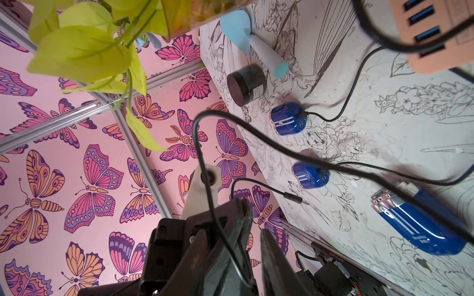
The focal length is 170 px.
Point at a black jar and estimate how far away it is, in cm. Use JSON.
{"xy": [246, 84], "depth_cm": 33.5}
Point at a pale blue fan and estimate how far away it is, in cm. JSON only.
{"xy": [256, 46], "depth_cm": 29.1}
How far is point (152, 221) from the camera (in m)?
0.65
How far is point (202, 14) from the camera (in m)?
0.17
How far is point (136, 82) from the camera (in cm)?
18.8
